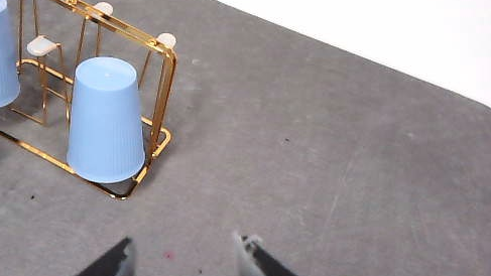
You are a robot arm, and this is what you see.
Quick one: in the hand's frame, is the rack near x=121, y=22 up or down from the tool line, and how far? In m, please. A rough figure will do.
The gripper should go 0.04 metres up.

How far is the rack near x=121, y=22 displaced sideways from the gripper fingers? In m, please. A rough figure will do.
That's 0.07 metres to the left.

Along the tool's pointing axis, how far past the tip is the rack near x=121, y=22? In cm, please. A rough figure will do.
I'd say 32 centimetres.

